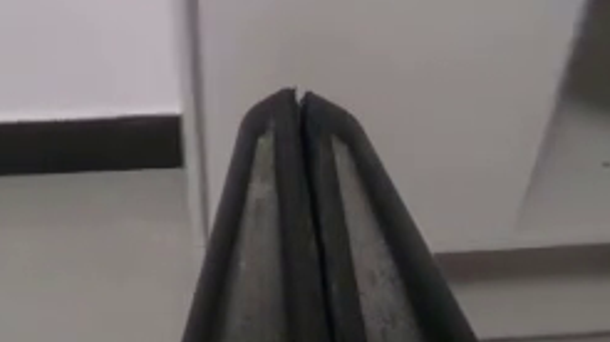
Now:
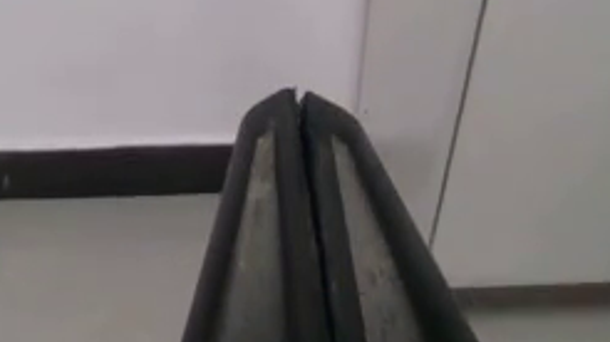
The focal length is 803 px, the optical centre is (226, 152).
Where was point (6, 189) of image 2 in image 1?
out of view
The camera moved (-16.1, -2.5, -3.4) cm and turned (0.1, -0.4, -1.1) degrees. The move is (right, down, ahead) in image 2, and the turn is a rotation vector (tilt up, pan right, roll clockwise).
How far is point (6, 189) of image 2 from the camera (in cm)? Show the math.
In image 1: out of view, so can't triangulate
Depth by eye ≈ 82.1 cm
